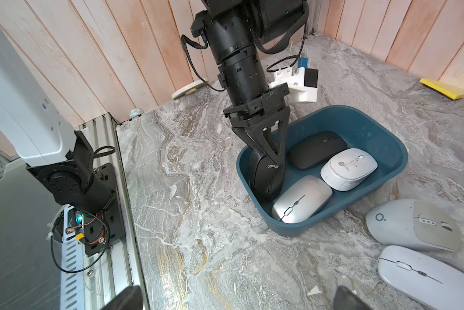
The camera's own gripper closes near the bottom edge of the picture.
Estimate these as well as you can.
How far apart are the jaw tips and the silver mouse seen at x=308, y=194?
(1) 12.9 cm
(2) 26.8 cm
(2) 26.8 cm
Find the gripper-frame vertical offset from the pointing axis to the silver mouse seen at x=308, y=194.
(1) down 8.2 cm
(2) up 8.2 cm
(1) down 8.2 cm
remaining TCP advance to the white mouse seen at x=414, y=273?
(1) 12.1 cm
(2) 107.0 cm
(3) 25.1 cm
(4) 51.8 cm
(1) 12.1 cm
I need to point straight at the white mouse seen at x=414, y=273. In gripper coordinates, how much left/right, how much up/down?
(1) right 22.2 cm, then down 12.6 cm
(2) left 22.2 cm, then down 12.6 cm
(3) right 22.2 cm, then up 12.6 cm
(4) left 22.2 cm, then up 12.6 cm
(1) right 22.2 cm, then down 12.6 cm
